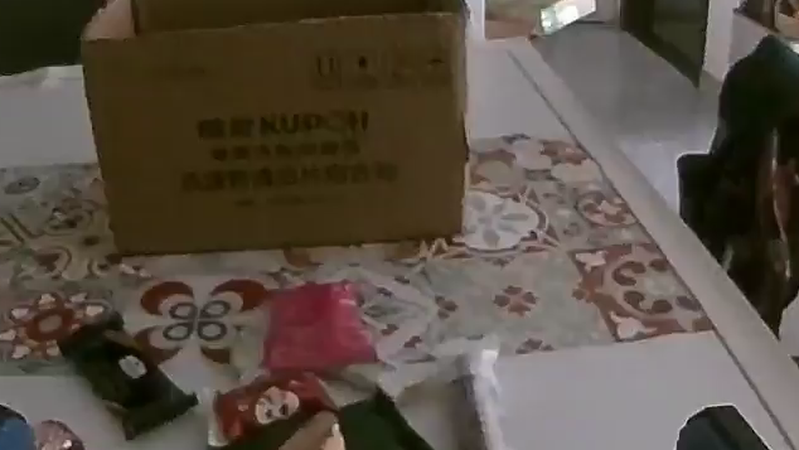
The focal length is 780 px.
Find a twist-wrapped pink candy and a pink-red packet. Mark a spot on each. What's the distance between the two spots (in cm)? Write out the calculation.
Twist-wrapped pink candy: at (64, 446), depth: about 31.9 cm
Pink-red packet: at (316, 327), depth: about 38.9 cm
Offset in the image plane: about 12.0 cm
Depth offset = 38.9 - 31.9 = 7.0 cm
Total distance = sqrt(offset in the image plane^2 + depth offset^2) = sqrt(12.0^2 + 7.0^2) = 13.9 cm
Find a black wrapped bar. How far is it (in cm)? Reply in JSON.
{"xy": [127, 381], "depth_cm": 36.8}
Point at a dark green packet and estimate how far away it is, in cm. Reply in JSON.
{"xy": [390, 438], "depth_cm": 32.8}
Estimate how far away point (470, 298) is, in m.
0.440
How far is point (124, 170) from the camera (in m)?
0.465
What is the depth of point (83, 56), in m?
0.430
